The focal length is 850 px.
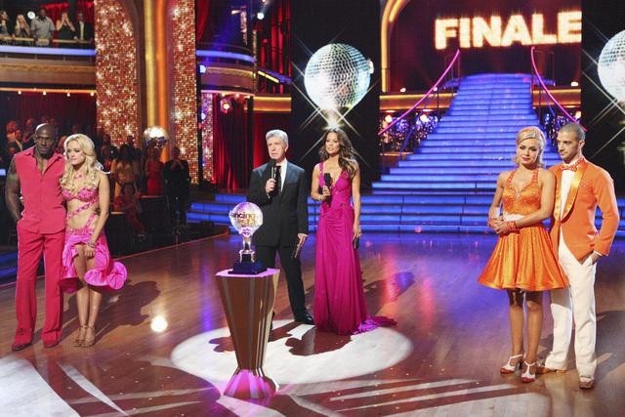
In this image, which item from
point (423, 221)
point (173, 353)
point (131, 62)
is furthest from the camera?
point (131, 62)

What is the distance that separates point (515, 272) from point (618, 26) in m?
10.3

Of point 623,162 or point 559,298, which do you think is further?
point 623,162

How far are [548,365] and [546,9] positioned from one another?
893 inches

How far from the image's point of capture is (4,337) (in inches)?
236

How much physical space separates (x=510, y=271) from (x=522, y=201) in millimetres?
382

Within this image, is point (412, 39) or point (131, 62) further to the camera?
point (412, 39)

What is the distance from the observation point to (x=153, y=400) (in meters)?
4.42

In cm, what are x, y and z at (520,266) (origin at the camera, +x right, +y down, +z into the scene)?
(112, 31, 456)

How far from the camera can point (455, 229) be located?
12641 mm

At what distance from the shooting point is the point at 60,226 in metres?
5.57

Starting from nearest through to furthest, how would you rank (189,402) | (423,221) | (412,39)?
(189,402), (423,221), (412,39)

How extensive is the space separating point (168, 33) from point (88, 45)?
3847mm

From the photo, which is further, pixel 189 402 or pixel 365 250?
pixel 365 250

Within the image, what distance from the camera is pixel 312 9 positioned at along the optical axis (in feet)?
47.5

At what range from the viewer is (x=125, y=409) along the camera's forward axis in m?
4.27

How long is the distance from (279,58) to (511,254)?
21.9 m

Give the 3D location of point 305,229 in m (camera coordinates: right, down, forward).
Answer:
(-0.05, 0.15, 5.85)

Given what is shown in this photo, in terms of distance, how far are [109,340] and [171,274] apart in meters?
3.04

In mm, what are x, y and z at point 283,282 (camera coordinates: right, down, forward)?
(-284, 730, 8336)

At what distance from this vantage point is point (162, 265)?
962 cm

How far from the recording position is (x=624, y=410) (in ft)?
13.6

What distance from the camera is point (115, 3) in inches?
667
